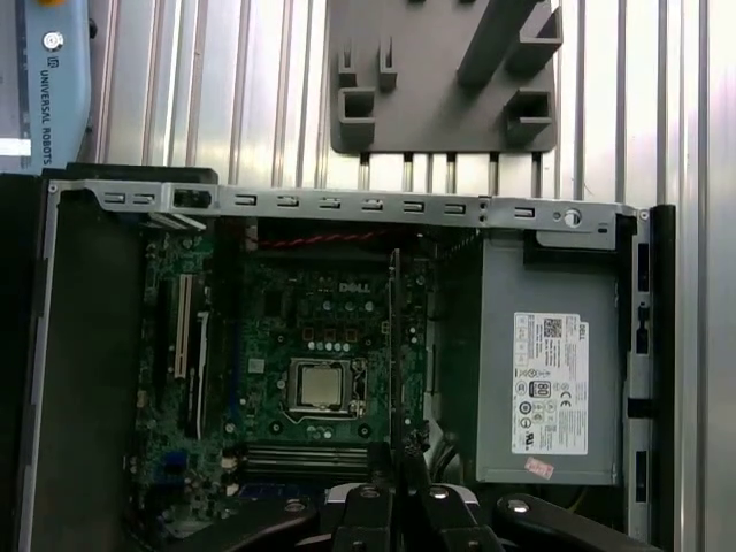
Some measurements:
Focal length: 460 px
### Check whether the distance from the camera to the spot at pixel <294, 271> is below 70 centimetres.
yes

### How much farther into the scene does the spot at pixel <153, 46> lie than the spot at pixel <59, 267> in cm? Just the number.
17.0

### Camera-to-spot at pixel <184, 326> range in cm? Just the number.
38.0

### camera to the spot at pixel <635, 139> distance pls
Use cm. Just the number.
42.1

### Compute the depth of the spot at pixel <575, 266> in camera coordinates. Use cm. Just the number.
25.6

